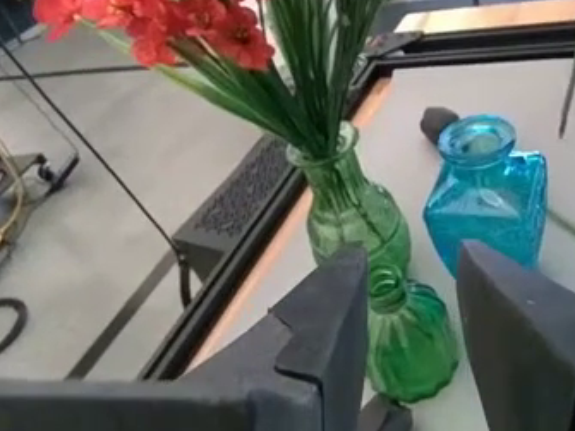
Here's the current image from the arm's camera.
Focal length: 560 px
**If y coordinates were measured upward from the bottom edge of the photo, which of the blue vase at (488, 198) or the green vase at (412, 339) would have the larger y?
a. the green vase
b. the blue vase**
b

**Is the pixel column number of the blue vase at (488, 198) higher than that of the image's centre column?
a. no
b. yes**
b

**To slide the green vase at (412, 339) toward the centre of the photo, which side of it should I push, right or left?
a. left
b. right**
b

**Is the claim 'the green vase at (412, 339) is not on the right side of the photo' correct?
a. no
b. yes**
a

